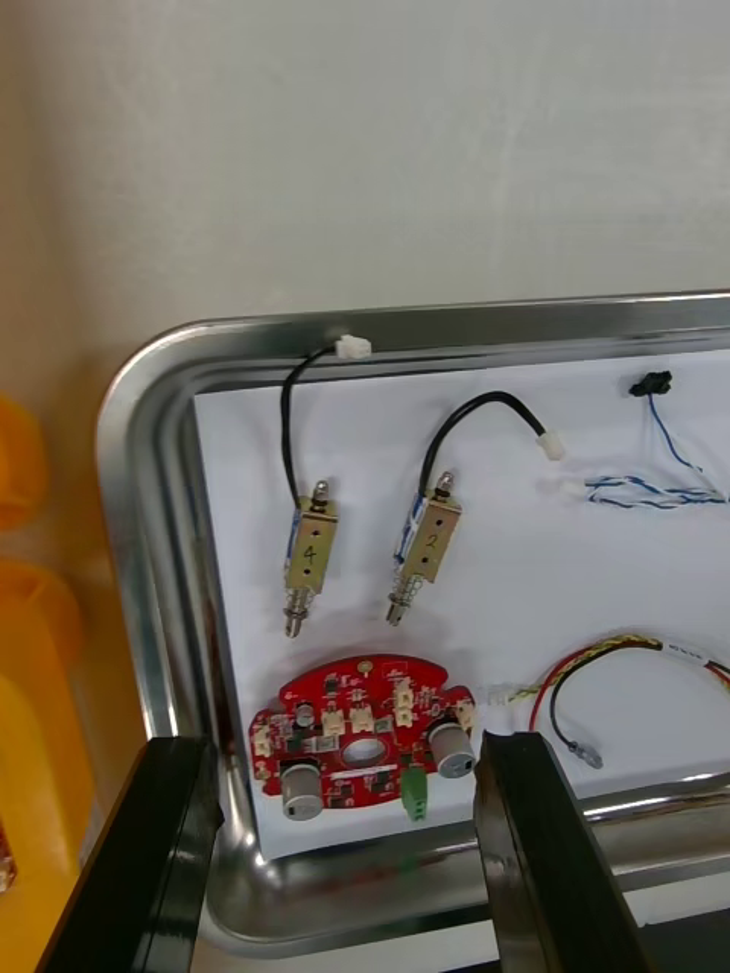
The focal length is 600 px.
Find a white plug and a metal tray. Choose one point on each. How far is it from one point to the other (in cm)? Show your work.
White plug: at (349, 345), depth ≈ 17.0 cm
Metal tray: at (151, 478), depth ≈ 18.7 cm
Offset in the image plane ≈ 7.3 cm
Depth offset = 18.7 − 17.0 = 1.7 cm
Straight-line distance = √(offset in the image plane² + depth offset²) = √(7.3² + 1.7²) = 7.5 cm
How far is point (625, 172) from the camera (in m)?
0.203
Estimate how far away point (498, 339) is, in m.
0.179
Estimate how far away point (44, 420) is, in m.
0.196
